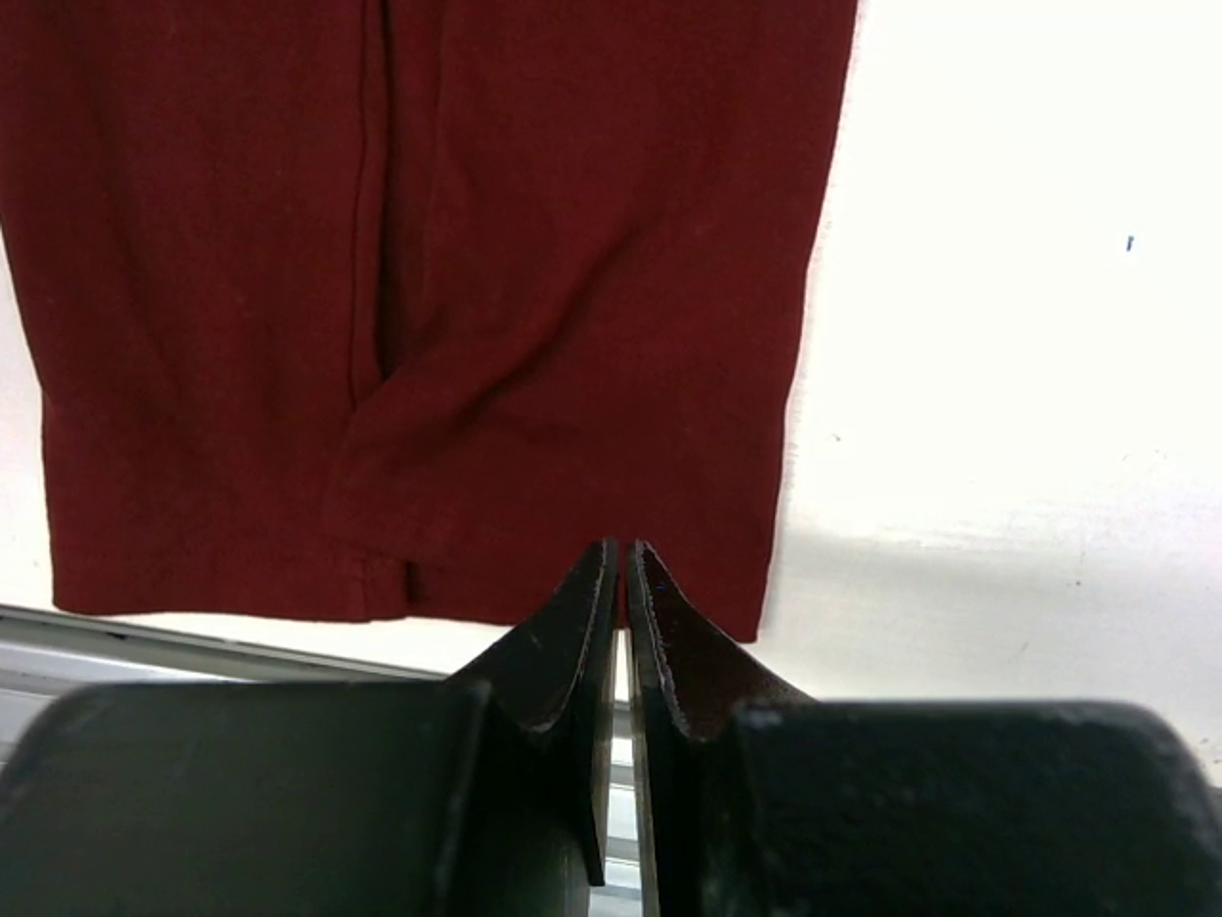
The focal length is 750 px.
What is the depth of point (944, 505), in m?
0.227
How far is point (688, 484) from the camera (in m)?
0.224
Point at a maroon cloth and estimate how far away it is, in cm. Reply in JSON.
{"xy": [409, 297], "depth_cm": 21.6}
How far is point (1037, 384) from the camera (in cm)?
21.7
